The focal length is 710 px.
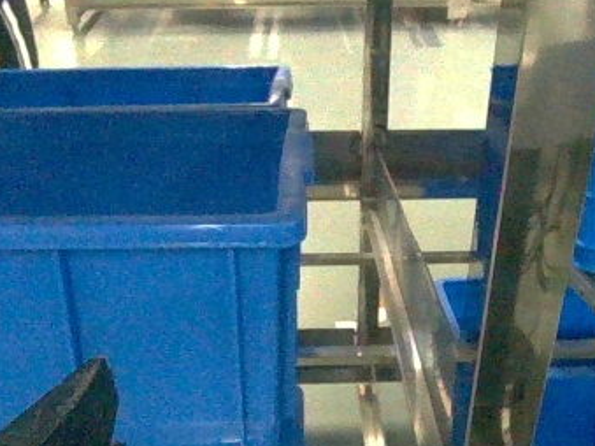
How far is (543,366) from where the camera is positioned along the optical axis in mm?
349

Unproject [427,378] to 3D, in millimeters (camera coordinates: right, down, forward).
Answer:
(110, 131, 596)

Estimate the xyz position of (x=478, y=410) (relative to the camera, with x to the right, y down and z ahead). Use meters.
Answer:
(0.094, 0.097, 0.364)

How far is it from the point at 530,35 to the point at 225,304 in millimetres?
243

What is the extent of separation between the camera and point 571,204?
0.301m

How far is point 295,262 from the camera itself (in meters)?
0.452

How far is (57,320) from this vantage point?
17.21 inches

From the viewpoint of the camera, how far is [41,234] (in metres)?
0.403

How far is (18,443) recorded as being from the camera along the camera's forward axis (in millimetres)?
84

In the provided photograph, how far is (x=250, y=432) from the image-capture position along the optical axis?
46.7 centimetres

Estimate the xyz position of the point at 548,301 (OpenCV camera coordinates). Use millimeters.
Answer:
(119, 37, 329)

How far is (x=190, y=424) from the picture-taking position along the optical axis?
465 mm

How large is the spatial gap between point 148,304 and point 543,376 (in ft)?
0.748

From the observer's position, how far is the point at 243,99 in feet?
3.324

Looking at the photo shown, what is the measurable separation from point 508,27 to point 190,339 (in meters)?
0.266

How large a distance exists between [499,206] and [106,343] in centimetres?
26.0
